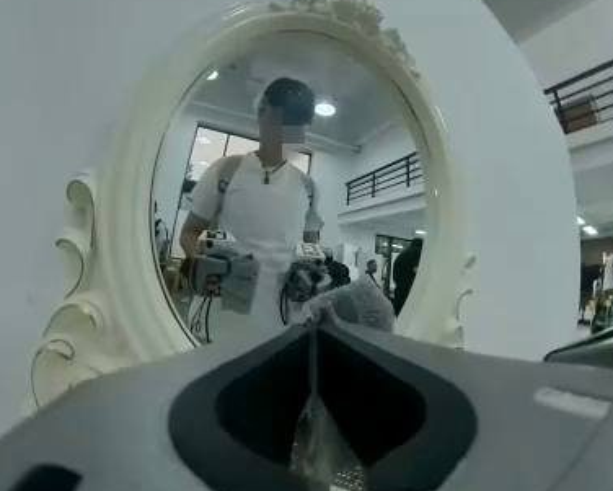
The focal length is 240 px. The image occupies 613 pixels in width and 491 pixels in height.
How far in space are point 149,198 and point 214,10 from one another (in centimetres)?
27.2

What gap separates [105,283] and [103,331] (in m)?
0.052

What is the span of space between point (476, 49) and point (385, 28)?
50.2 centimetres

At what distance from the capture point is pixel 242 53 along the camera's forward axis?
0.957ft

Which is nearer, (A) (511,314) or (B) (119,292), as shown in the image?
(B) (119,292)

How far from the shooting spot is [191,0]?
22.2cm

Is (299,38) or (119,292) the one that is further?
(299,38)

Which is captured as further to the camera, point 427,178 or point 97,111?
point 427,178

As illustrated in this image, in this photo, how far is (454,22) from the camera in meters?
0.493

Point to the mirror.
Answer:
(282, 201)

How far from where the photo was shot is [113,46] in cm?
19.2

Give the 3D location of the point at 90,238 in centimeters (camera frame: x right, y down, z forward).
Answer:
(-21.2, 0.0, 19.7)

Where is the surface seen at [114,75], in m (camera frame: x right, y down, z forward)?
(-0.223, -0.187, 0.198)

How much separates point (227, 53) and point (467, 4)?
1.068m

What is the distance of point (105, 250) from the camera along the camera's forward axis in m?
0.203

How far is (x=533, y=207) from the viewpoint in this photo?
1.991ft

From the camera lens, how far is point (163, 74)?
22.0 cm

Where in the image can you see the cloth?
(351, 302)

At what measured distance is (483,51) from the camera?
22.05 inches
